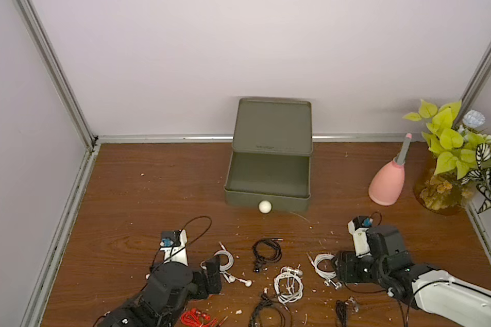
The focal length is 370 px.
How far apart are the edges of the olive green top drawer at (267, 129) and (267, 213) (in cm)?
22.8
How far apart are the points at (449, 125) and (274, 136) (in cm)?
43.2
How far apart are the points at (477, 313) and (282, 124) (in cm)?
60.4
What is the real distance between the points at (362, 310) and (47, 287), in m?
0.781
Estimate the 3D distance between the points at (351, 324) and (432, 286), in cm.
31.2
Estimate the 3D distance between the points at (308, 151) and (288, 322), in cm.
40.3
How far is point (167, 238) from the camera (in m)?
0.698
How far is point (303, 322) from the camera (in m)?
0.860
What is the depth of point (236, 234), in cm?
101.3
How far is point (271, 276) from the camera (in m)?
0.930
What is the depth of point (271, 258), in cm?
96.1
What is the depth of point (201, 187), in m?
1.116
